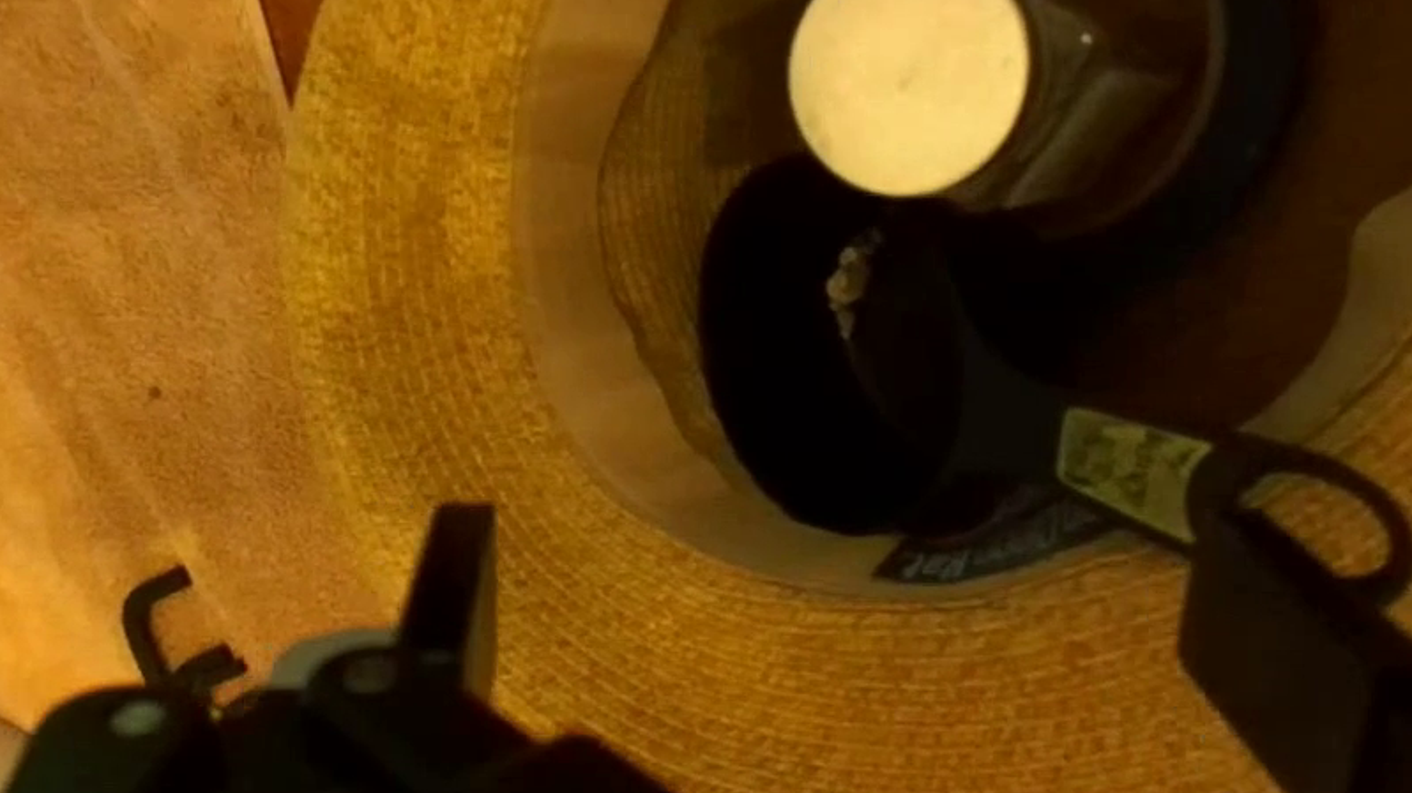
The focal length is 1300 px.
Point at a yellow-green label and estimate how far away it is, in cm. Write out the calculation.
Location: (1130, 472)
Edges: (1058, 456), (1188, 490)
Span in pixels = √((1188 - 1058)² + (490 - 456)²) = 134 px
Real span ≈ 2.3 cm
Depth = focal length · real span / span in pixels = 1300 · 2.3 / 134 = 22.3 cm
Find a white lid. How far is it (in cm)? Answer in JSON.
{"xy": [909, 71], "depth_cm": 22.0}
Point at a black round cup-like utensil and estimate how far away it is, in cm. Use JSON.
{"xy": [803, 373], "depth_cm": 32.0}
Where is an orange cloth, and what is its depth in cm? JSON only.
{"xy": [106, 232], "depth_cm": 53.8}
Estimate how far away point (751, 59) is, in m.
0.311
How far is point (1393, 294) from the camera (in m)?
0.197
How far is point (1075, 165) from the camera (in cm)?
26.1
